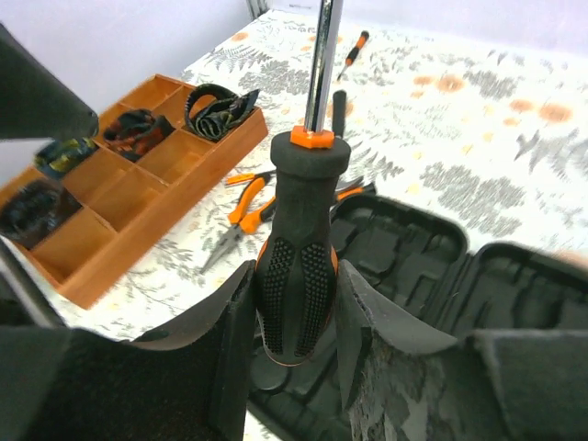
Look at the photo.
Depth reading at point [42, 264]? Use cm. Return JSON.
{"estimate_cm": 42.4}

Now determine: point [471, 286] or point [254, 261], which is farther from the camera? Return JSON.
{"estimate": "point [471, 286]"}

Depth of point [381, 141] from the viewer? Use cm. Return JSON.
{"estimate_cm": 49.9}

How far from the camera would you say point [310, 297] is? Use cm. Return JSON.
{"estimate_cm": 12.5}

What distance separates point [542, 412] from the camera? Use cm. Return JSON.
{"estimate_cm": 2.9}

